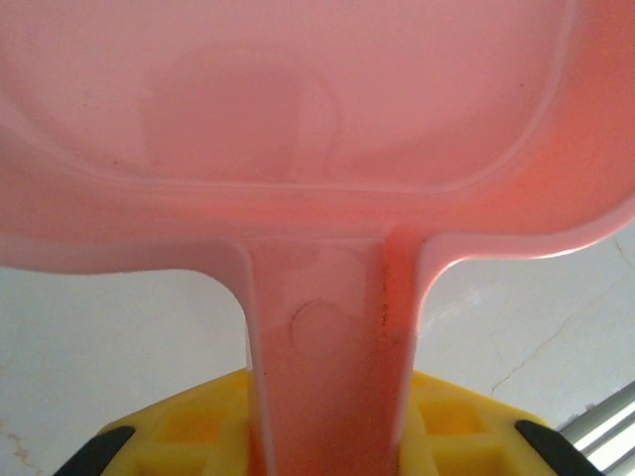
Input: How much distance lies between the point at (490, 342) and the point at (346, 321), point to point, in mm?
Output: I get 295 mm.
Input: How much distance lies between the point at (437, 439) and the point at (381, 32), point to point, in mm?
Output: I get 76 mm.
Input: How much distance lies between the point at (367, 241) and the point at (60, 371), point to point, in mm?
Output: I get 261 mm.
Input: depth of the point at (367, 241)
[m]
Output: It's about 0.060 m away.
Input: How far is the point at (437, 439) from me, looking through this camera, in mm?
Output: 61 mm.
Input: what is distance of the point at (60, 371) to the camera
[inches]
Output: Estimated at 9.5 in.
